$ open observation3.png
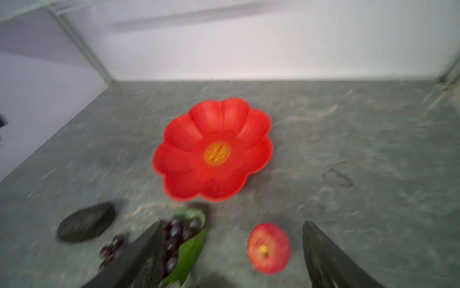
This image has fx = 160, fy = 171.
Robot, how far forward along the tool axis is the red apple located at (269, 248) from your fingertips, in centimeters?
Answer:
6.3 cm
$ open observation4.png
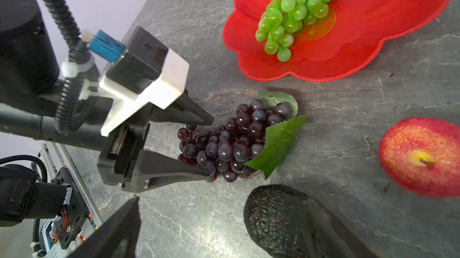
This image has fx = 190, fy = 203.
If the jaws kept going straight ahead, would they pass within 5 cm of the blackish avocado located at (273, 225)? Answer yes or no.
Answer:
no
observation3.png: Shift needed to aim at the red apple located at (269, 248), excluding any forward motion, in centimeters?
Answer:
right by 4.9 cm and down by 12.2 cm
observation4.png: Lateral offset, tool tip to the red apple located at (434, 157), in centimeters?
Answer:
right by 14.9 cm
